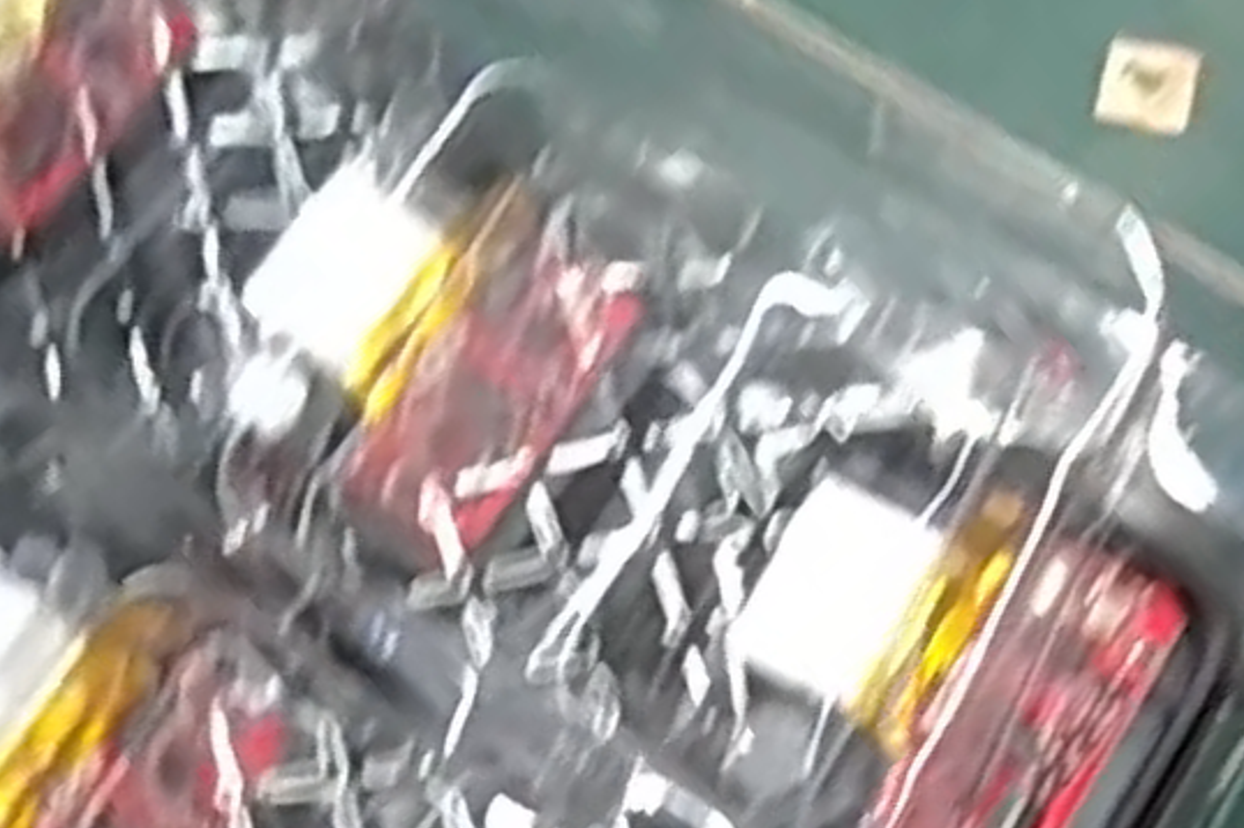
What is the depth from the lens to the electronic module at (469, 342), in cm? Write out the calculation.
Edge pixels: (628, 264), (401, 561)
Real size parallel to the image plane: about 3.4 cm
Size in the image = sqrt((628 - 401)^2 + (561 - 264)^2) = 374 px
Focal length: about 1540 px
Depth = focal length * real size / size in the image = 1540 * 3.4 / 374 = 14.0 cm
